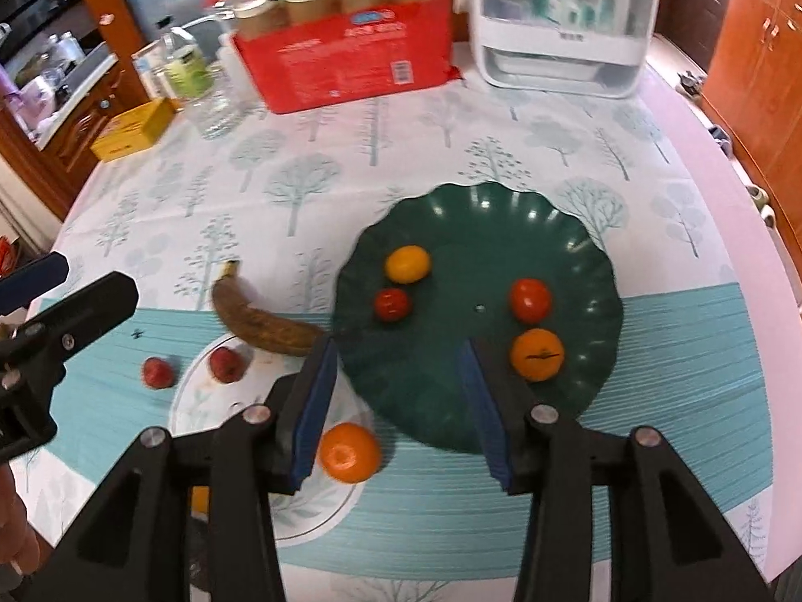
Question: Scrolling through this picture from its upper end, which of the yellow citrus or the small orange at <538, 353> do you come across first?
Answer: The yellow citrus.

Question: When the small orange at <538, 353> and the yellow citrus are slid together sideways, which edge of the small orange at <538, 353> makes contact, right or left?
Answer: Left.

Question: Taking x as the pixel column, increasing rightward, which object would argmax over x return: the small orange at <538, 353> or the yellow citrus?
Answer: The small orange.

